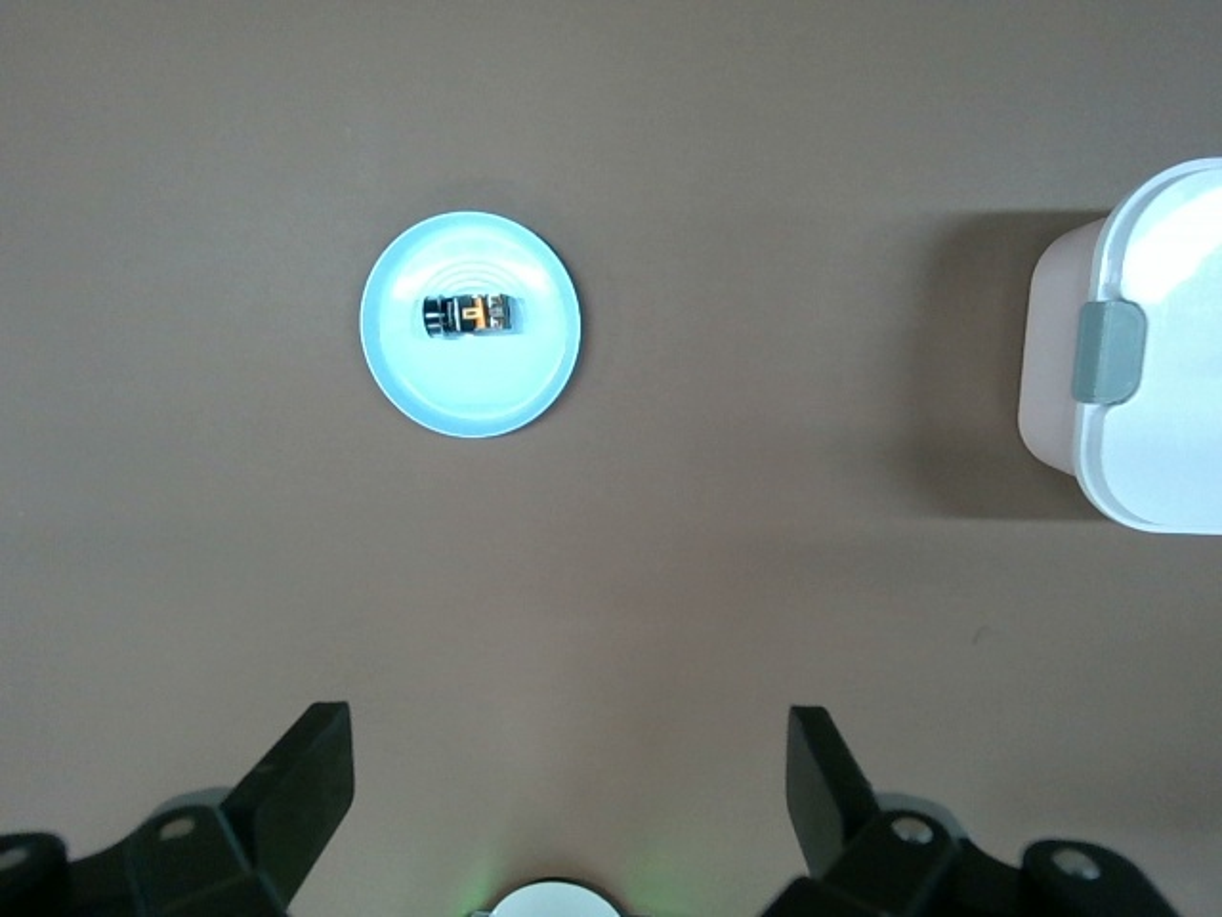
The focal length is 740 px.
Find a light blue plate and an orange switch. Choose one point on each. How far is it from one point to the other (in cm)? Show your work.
Light blue plate: at (472, 390), depth ≈ 63.9 cm
Orange switch: at (472, 314), depth ≈ 59.9 cm
Offset in the image plane ≈ 5.8 cm
Depth offset = 63.9 - 59.9 = 4.0 cm
Distance = √(offset in the image plane² + depth offset²) = √(5.8² + 4.0²) = 7.0 cm
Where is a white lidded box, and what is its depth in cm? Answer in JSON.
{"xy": [1146, 363], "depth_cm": 46.8}
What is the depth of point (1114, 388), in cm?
46.9
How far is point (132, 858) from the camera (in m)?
0.099
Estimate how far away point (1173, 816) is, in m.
0.689
